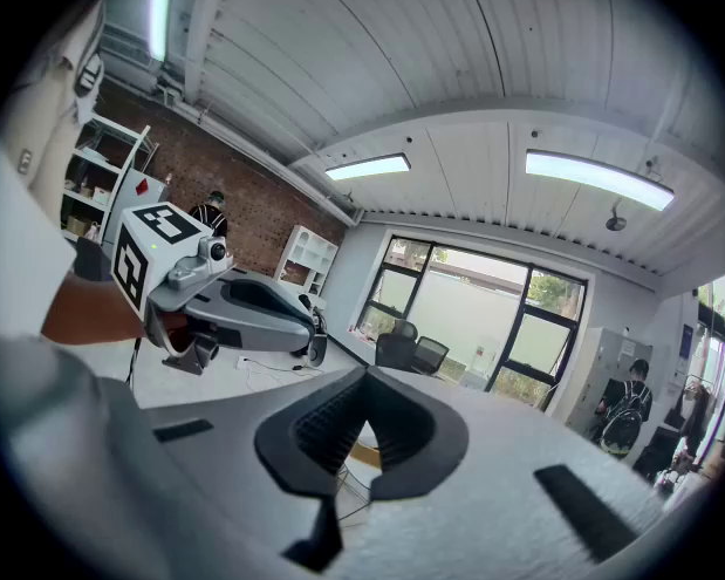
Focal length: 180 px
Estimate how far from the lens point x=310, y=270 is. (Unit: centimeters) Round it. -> 372
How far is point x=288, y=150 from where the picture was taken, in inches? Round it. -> 91
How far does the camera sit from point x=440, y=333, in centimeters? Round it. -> 287
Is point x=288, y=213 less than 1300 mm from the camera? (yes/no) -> no
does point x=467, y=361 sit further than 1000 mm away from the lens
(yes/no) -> yes
